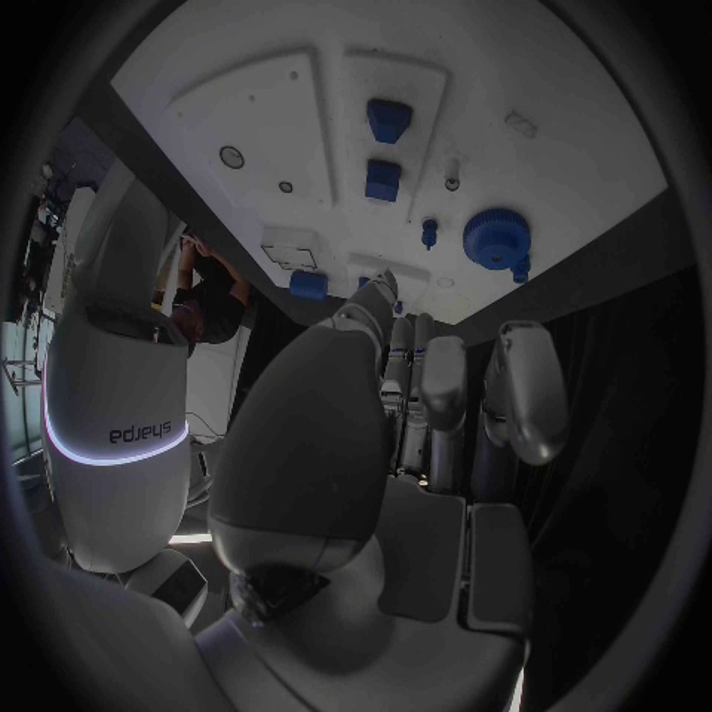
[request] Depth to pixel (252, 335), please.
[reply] 65.8 inches
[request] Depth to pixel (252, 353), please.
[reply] 65.5 inches
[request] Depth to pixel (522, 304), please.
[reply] 8.9 inches
